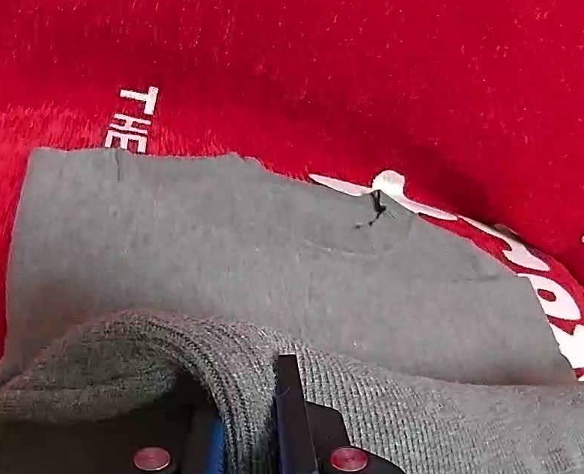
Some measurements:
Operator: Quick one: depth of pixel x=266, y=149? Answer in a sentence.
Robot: I'd say 0.410 meters.
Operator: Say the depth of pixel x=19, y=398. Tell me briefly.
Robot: About 0.104 meters.
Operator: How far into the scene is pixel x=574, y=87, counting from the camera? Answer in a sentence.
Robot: I'd say 0.401 meters.
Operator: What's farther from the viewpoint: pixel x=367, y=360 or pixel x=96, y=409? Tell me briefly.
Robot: Looks like pixel x=367, y=360.
